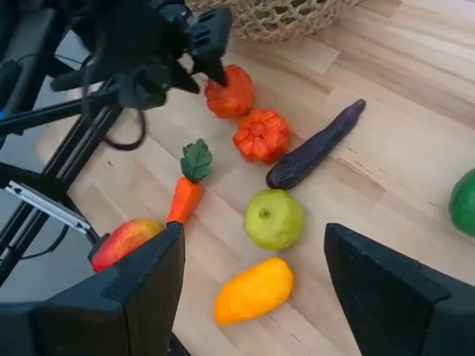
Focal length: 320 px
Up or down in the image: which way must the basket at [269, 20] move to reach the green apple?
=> down
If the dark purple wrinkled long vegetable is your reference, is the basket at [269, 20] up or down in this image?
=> up
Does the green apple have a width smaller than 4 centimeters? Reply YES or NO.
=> NO
